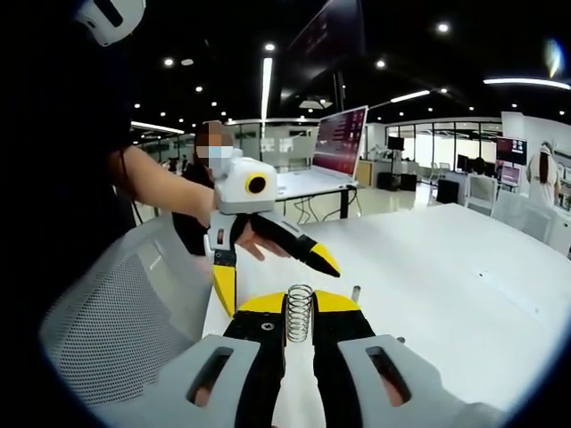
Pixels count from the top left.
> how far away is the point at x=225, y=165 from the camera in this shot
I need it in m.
0.205 m.
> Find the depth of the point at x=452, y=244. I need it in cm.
Looks like 42.5 cm.
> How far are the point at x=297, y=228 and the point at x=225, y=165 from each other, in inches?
About 4.7 in, straight-line.
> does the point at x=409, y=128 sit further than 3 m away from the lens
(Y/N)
Y
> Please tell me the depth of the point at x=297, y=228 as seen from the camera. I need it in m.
I'd estimate 0.245 m.
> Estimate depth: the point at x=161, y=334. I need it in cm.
The point at x=161, y=334 sits about 16.5 cm away.
